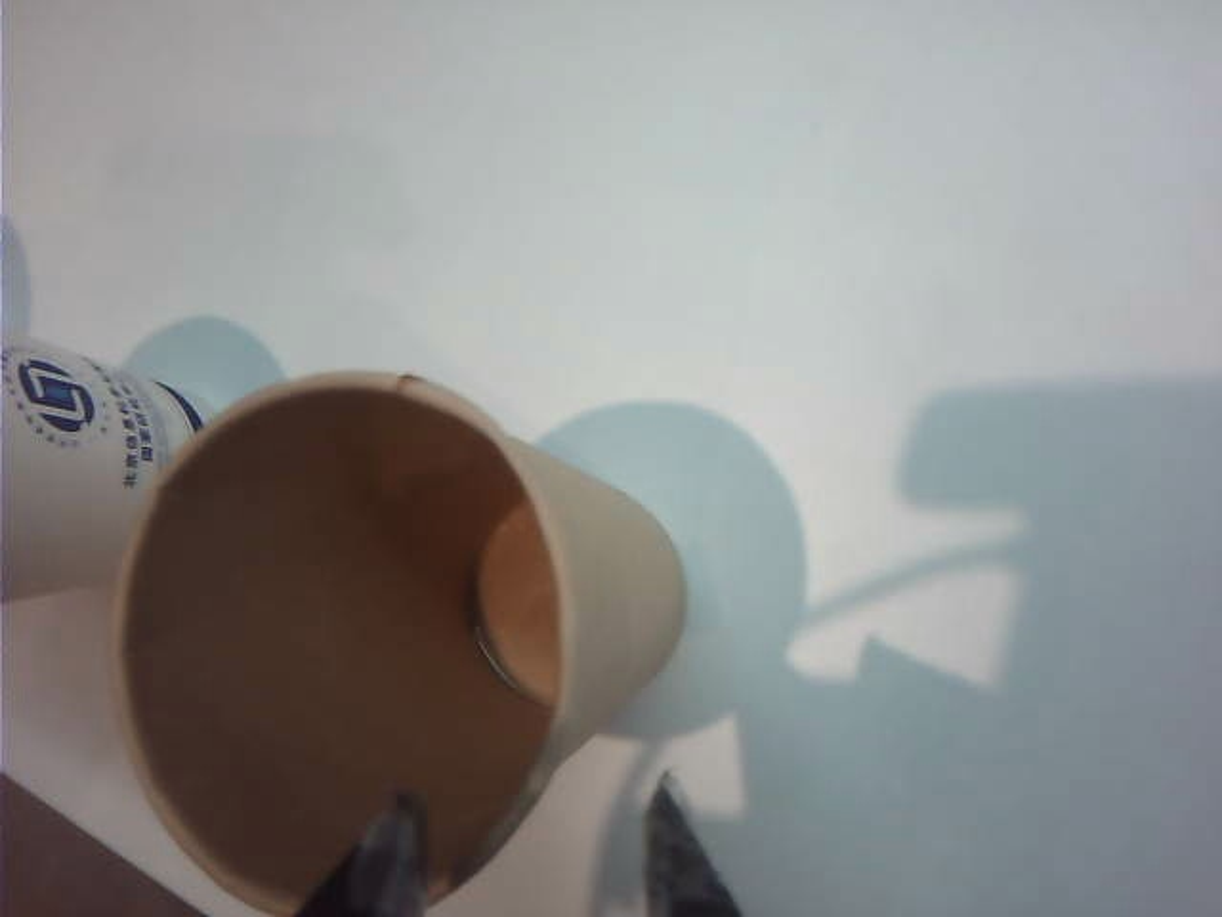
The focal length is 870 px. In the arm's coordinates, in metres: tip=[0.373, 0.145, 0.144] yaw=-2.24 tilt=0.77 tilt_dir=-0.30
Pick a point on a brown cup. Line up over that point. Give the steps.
Brown cup: at (346, 652)
Going straight down, the gripper lands at: (742, 693)
Gap right in the picture ≈ -0.066 m
Gap up in the picture ≈ 0.009 m
Picture right, in the arm's axes = (cos(yaw), sin(yaw)) = (cos(-2.24), sin(-2.24)) = (-0.620, -0.784)
Picture up, in the arm's axes = (-sin(yaw), cos(yaw)) = (0.784, -0.620)
Move = gap right × picture right + gap up × picture up = -0.066 × (-0.620, -0.784) + 0.009 × (0.784, -0.620) = (0.048, 0.046) m
New position = tip + move = (0.373, 0.145) + (0.048, 0.046) = (0.421, 0.191) m
Length of the move = √(0.048² + 0.046²) = 0.066 m
Lined up already (within 0.02 m)? 0.066 ≥ 0.02, so no
